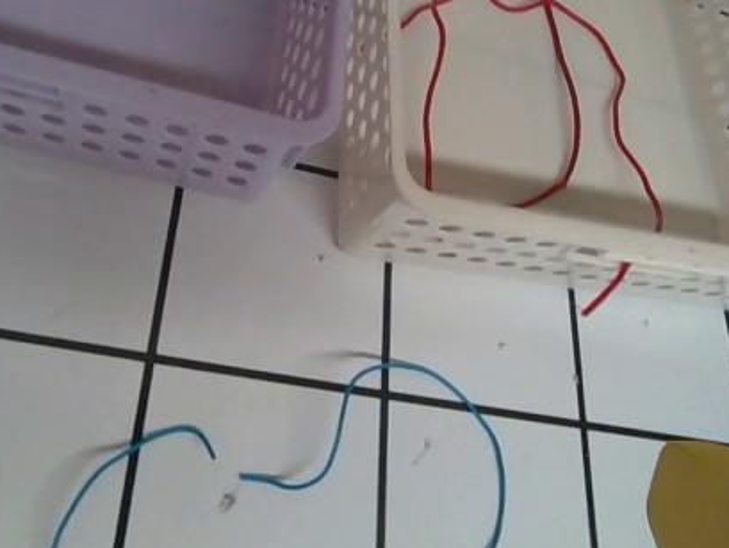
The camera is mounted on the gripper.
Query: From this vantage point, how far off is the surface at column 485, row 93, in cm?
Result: about 38 centimetres
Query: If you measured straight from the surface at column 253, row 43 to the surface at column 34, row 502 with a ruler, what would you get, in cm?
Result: about 22 centimetres
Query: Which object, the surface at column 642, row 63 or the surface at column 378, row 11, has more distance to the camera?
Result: the surface at column 642, row 63
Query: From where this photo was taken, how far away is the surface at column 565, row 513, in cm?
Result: about 32 centimetres
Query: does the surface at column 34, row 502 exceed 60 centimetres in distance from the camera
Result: no
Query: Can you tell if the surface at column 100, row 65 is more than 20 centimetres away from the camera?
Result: yes
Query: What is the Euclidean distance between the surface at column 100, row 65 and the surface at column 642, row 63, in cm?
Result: about 33 centimetres
